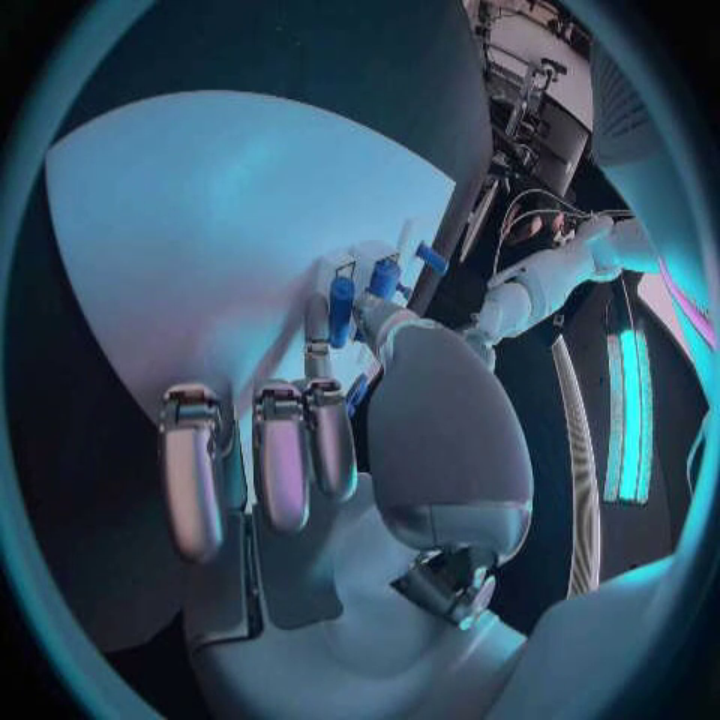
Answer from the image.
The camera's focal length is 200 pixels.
Q: Distance to the surface at [360, 353] exceeds distance to the surface at [324, 219] by how much (centimetres)?
A: Approximately 18.5 centimeters.
Q: I'd like to know the distance between the surface at [288, 332] and the surface at [261, 330]. Use centimetres.
A: approx 2.3 centimeters
Q: The surface at [378, 269] is how far from the camera (centimetres)?
A: It's 13.8 centimeters away.
Q: Which sits further from the lens, the surface at [194, 308] or the surface at [288, 332]?
A: The surface at [288, 332] is more distant.
